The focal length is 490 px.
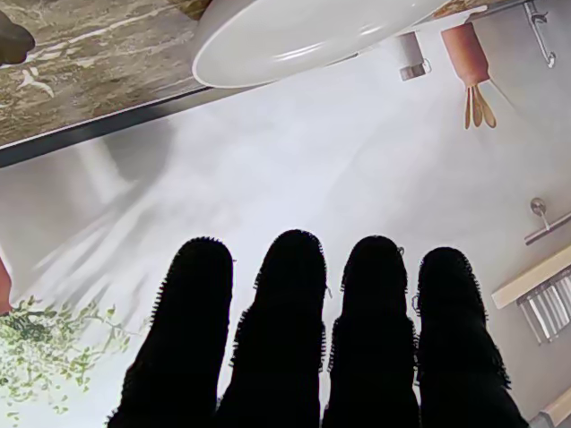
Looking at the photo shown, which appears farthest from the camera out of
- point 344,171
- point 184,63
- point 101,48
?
point 344,171

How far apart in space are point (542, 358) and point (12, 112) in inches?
30.82

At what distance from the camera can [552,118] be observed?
2.675 ft

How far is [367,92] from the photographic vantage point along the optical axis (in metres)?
0.744

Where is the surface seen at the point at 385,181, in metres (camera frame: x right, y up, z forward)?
(0.154, 0.050, 0.734)

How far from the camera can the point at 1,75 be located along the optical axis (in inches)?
14.19

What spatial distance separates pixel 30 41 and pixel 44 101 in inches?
4.85

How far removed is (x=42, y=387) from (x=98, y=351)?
0.212 feet

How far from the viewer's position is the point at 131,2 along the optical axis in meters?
0.316

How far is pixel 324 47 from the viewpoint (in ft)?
1.724

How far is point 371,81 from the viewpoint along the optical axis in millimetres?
748

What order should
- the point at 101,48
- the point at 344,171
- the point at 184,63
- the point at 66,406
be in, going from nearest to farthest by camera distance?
1. the point at 101,48
2. the point at 184,63
3. the point at 66,406
4. the point at 344,171

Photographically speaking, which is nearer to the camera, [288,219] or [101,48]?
[101,48]

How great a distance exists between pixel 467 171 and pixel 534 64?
25.6 centimetres

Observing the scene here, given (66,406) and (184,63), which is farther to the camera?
(66,406)

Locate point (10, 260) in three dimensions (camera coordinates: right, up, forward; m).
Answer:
(-0.302, -0.051, 0.605)

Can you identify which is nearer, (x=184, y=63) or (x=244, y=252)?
(x=184, y=63)

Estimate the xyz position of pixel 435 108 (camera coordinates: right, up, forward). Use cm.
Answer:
(24.3, 17.2, 76.7)

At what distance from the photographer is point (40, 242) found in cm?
61.6

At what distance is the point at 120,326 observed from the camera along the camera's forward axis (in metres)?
0.632

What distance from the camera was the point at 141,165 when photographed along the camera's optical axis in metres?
0.654

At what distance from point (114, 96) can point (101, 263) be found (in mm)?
232

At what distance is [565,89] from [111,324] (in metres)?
0.826
